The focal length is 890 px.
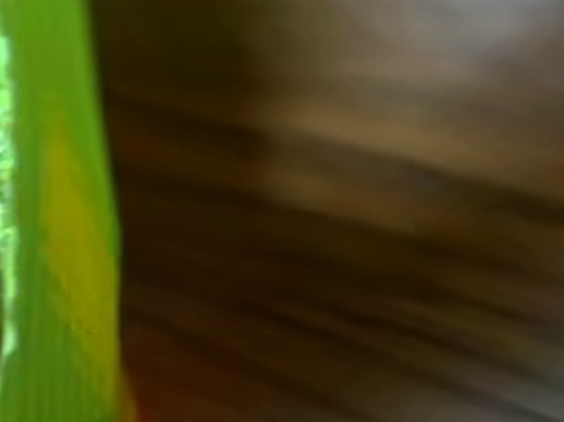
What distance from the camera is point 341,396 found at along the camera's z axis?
11.9 cm

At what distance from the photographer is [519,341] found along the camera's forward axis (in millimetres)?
104

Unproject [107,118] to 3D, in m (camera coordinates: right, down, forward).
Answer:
(-0.023, -0.012, 0.114)

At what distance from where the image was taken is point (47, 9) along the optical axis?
0.082m

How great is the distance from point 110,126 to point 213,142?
0.016 m

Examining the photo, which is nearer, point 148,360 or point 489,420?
point 489,420

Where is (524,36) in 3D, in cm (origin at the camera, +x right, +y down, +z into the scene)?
(2.1, -1.6, 8.7)

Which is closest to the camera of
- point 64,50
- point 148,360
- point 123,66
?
point 64,50

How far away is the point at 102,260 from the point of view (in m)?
0.087

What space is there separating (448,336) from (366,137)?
0.025 metres

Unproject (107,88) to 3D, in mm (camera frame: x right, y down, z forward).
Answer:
(-22, -16, 111)

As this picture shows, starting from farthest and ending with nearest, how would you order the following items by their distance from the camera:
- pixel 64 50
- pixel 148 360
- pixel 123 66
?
1. pixel 148 360
2. pixel 123 66
3. pixel 64 50

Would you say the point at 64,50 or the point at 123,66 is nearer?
the point at 64,50

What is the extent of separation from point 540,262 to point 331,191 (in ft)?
0.073

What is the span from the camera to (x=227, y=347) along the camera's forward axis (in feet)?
0.410

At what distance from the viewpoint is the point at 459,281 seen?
0.103m

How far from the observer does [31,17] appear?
0.079 m

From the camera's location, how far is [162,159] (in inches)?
4.45

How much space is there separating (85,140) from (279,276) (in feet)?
0.121

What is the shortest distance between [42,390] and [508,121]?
0.166ft

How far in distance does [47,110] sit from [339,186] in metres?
0.036

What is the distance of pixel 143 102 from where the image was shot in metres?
0.110
